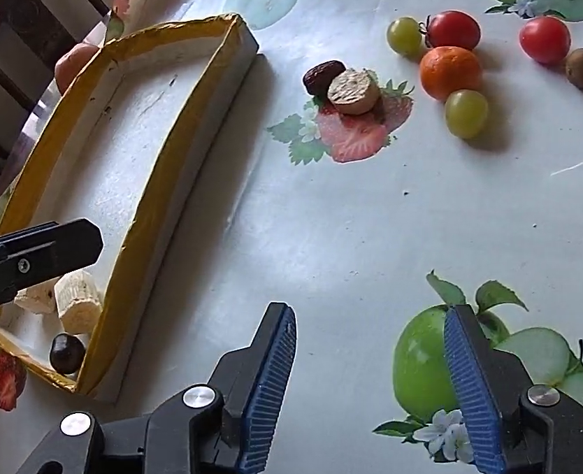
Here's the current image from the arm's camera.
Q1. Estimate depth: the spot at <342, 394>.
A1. 17.8 cm.

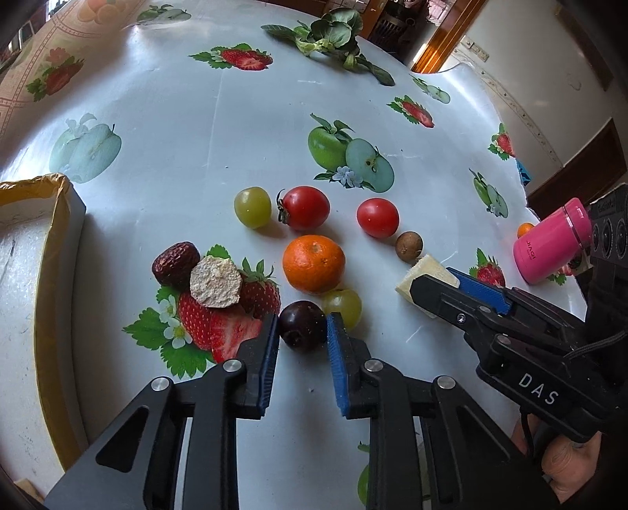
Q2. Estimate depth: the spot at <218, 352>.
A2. 12.1 cm.

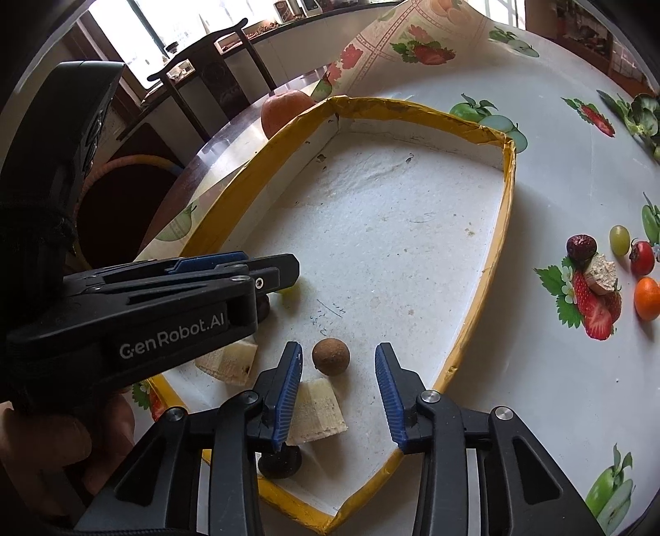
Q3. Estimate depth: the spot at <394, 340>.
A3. 14.5 cm.

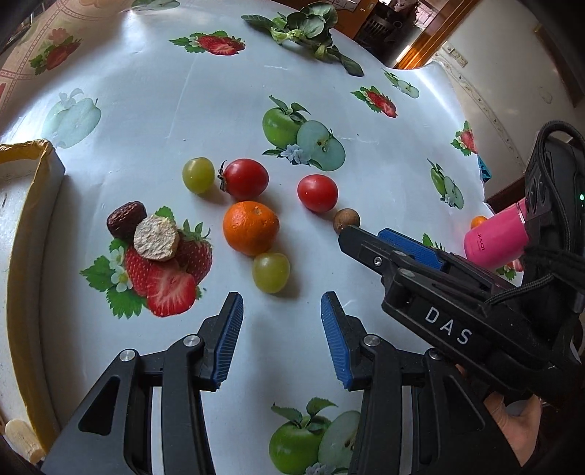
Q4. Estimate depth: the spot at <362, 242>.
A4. 12.9 cm.

